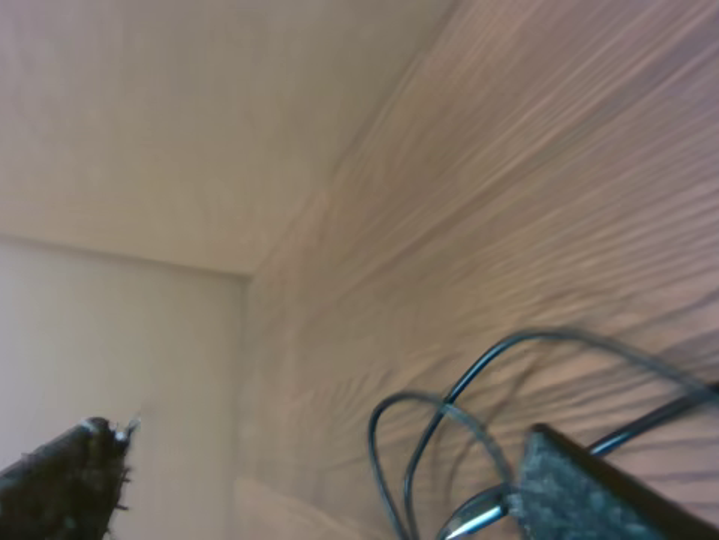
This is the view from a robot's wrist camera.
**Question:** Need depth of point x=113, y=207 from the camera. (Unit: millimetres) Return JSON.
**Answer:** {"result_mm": 703}

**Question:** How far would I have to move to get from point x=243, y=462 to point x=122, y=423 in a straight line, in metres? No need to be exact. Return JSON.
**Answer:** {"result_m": 0.24}

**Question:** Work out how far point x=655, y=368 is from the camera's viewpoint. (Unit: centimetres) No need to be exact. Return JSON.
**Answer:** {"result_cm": 19}

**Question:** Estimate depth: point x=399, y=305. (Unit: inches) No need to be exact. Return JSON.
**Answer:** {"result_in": 15}

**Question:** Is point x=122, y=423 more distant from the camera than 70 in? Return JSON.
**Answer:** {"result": false}

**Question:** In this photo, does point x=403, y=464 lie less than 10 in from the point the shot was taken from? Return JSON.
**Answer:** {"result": false}

